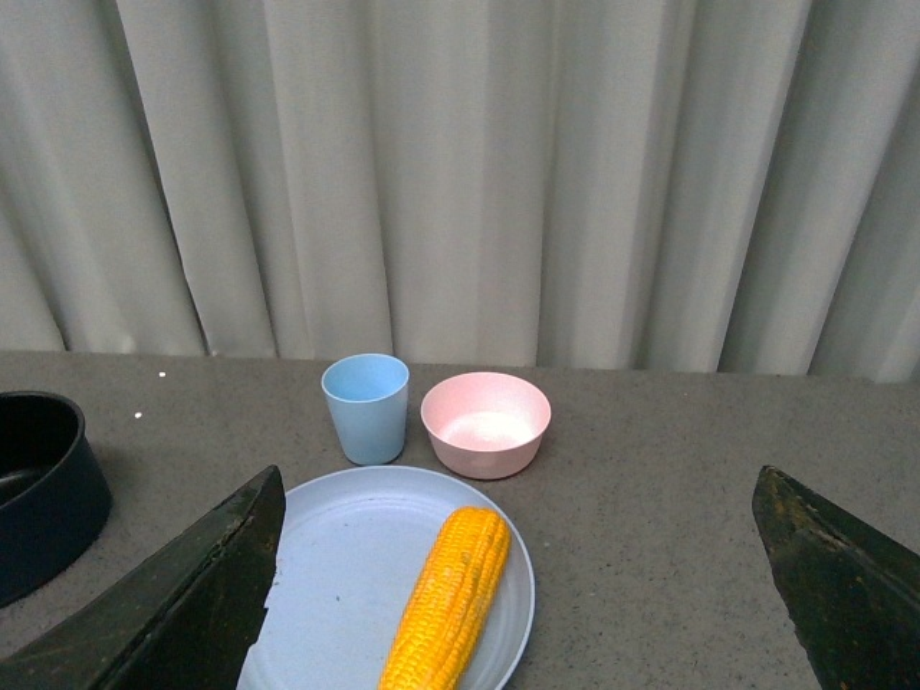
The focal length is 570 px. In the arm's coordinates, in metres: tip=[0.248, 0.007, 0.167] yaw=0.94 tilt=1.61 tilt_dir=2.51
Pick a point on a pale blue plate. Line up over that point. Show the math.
Pale blue plate: at (331, 575)
Where the gripper would land: below the picture
Gap right in the picture ≈ -0.113 m
Gap up in the picture ≈ 0.219 m
Picture right, in the arm's axes = (cos(yaw), sin(yaw)) = (cos(0.94), sin(0.94)) = (0.590, 0.808)
Picture up, in the arm's axes = (-sin(yaw), cos(yaw)) = (-0.808, 0.590)
Move = gap right × picture right + gap up × picture up = -0.113 × (0.590, 0.808) + 0.219 × (-0.808, 0.590) = (-0.244, 0.038) m
Target = tip + move = (0.248, 0.007) + (-0.244, 0.038) = (0.004, 0.045) m
Distance to move = √((-0.244)² + 0.038²) = 0.247 m
Lined up to begin with (within 0.02 m)? 0.247 ≥ 0.02, so no
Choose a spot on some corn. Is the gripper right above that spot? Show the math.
Corn: at (449, 597)
Where the gripper would land: below the picture
Gap right in the picture ≈ -0.023 m
Gap up in the picture ≈ 0.163 m
Picture right, in the arm's axes = (cos(yaw), sin(yaw)) = (cos(0.94), sin(0.94)) = (0.590, 0.808)
Picture up, in the arm's axes = (-sin(yaw), cos(yaw)) = (-0.808, 0.590)
Move = gap right × picture right + gap up × picture up = -0.023 × (0.590, 0.808) + 0.163 × (-0.808, 0.590) = (-0.145, 0.078) m
Target = tip + move = (0.248, 0.007) + (-0.145, 0.078) = (0.103, 0.085) m
Distance to move = √((-0.145)² + 0.078²) = 0.165 m
Lined up (within 0.02 m)? 0.165 ≥ 0.02, so no
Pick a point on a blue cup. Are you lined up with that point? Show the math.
Blue cup: at (364, 407)
Where the gripper would land: below the picture
Gap right in the picture ≈ -0.096 m
Gap up in the picture ≈ 0.328 m
Picture right, in the arm's axes = (cos(yaw), sin(yaw)) = (cos(0.94), sin(0.94)) = (0.590, 0.808)
Picture up, in the arm's axes = (-sin(yaw), cos(yaw)) = (-0.808, 0.590)
Move = gap right × picture right + gap up × picture up = -0.096 × (0.590, 0.808) + 0.328 × (-0.808, 0.590) = (-0.322, 0.116) m
Target = tip + move = (0.248, 0.007) + (-0.322, 0.116) = (-0.074, 0.123) m
Distance to move = √((-0.322)² + 0.116²) = 0.342 m
Lined up (within 0.02 m)? 0.342 ≥ 0.02, so no
